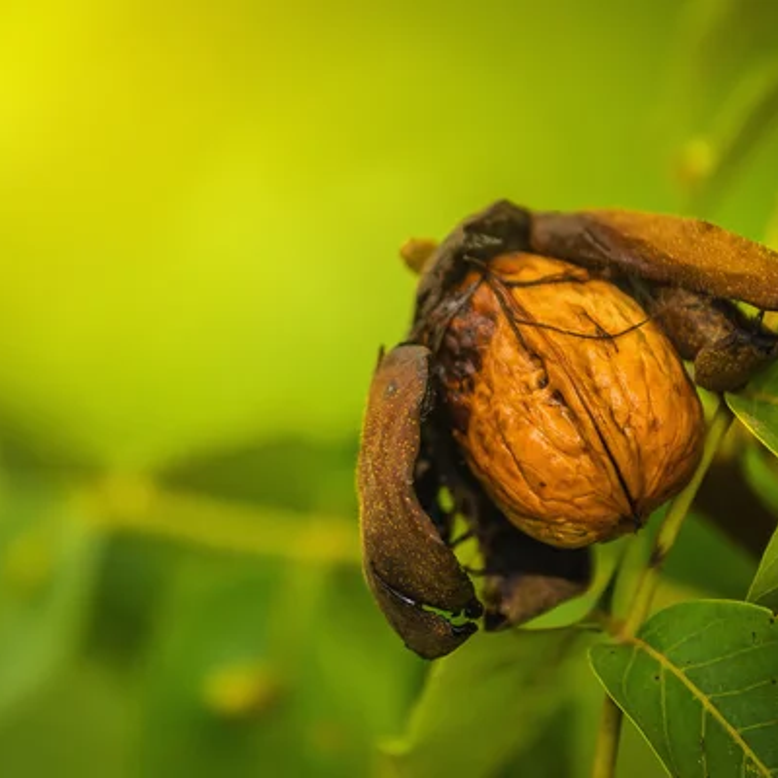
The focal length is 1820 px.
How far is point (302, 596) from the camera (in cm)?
35.3
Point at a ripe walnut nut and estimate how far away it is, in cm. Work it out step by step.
Position in the image: (553, 399)
Edge pixels: (370, 586), (720, 232)
Apparent span = √((720 − 370)² + (586 − 232)²) = 498 px
Physical span ≈ 6.5 cm
Distance = focal length × physical span ÷ apparent span = 1820 × 6.5 ÷ 498 = 23.8 cm
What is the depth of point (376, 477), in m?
0.231
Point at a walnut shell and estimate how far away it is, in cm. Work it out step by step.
Position in the image: (566, 401)
Edge pixels: (493, 261), (640, 522)
Apparent span = √((640 − 493)² + (522 − 261)²) = 300 px
Physical span ≈ 3.9 cm
Distance = focal length × physical span ÷ apparent span = 1820 × 3.9 ÷ 300 = 23.7 cm
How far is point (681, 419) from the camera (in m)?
0.237
